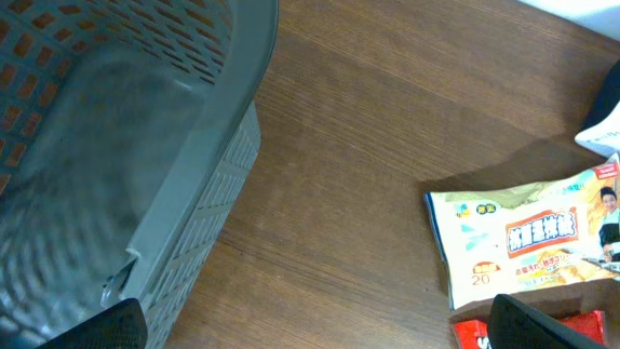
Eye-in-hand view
<question>Which direction along the image's vertical axis must the gripper shift to point at the grey perforated basket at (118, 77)?</question>
<answer>up</answer>
<question>How far are the fingers' ends from the yellow snack packet? [centimeters]</question>
<answer>38.1 cm</answer>
<question>Along the gripper's pointing direction, how far is the fingertip plane from the grey perforated basket? [centimeters]</question>
<answer>34.9 cm</answer>
<question>what's the side-to-side gap from the fingers to the grey perforated basket
[centimeters]</question>
<answer>23.4 cm to the left</answer>
